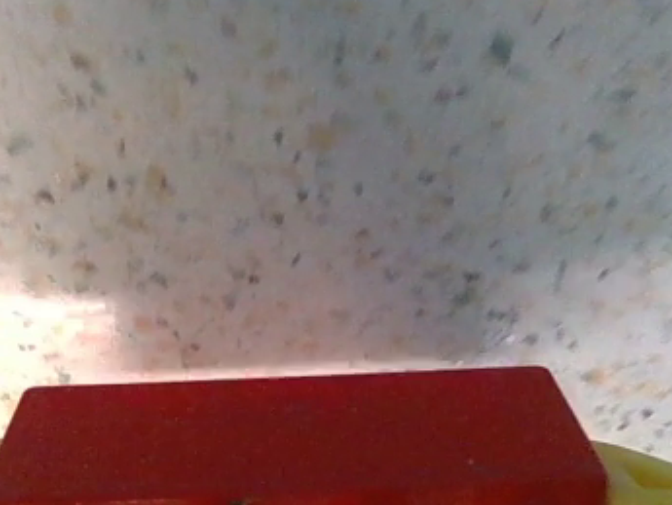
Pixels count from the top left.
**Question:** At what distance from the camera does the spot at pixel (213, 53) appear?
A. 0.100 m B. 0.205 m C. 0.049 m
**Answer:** A

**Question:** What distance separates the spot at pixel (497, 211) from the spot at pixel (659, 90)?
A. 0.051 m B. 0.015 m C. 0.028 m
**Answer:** C

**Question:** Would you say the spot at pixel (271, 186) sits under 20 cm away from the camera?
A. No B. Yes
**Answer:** B

